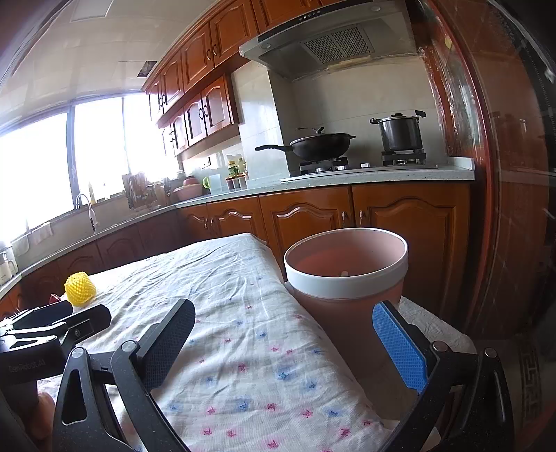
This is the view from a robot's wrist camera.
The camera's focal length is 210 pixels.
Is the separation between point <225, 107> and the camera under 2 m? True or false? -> true
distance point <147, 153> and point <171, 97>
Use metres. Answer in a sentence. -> The distance is about 0.7 m.
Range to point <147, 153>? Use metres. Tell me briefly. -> Depth: 1.8 m.
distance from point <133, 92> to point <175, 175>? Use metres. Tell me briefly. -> Looks like 1.2 m.
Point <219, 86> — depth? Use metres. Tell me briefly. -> 1.2 m, roughly.
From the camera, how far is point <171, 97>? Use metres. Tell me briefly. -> 1.4 m from the camera.
